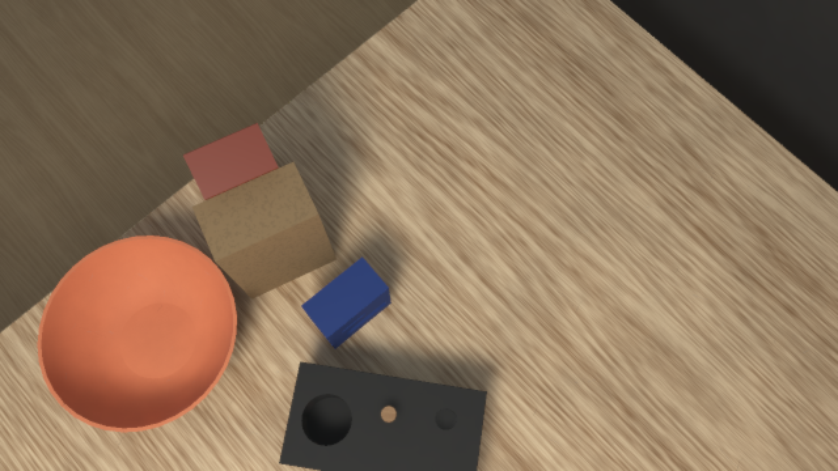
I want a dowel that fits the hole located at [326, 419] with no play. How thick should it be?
4.0 cm
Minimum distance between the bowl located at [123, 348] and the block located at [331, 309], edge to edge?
5.3 cm
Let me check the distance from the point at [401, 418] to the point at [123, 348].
25.4 cm
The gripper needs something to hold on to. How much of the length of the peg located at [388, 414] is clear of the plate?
0.8 cm
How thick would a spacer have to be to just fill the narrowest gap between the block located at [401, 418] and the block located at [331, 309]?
2.0 cm
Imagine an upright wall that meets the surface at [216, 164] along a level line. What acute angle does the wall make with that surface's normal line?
24°
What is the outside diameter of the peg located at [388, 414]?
1.2 cm
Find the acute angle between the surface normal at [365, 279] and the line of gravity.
0°
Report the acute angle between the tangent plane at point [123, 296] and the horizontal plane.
39°
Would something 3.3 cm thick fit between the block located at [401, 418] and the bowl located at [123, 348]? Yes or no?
yes
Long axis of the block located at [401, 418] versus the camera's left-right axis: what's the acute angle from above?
9°
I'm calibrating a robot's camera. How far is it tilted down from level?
72°
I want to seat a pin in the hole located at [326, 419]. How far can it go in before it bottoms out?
3.0 cm
